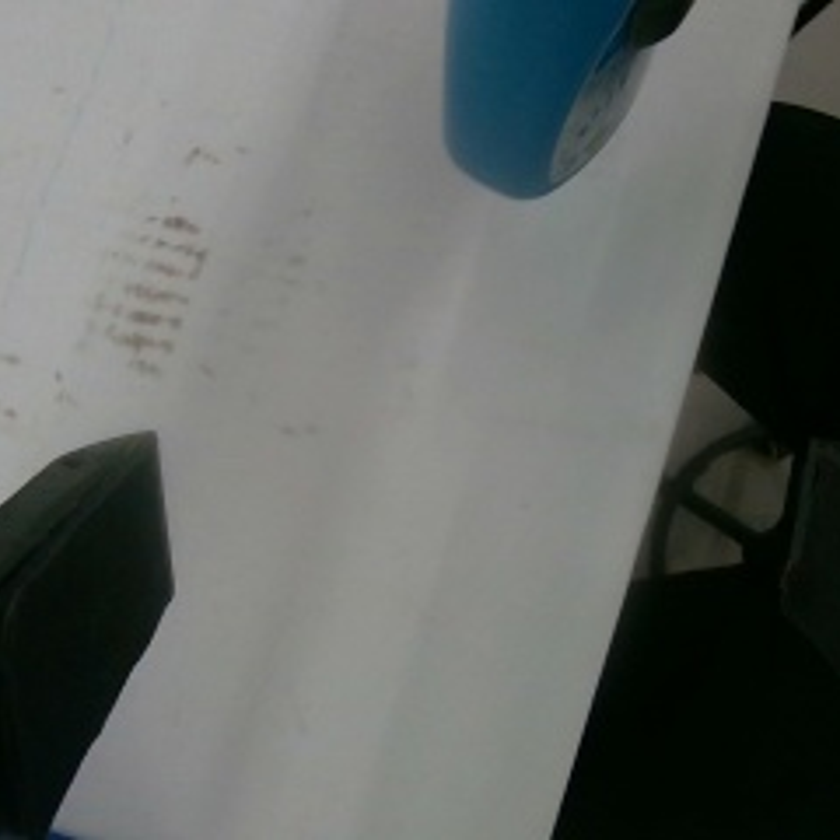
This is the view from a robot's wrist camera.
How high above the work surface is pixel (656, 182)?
0.0 centimetres.
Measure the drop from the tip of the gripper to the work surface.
22.2 centimetres.
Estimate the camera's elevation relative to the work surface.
33.5 centimetres.
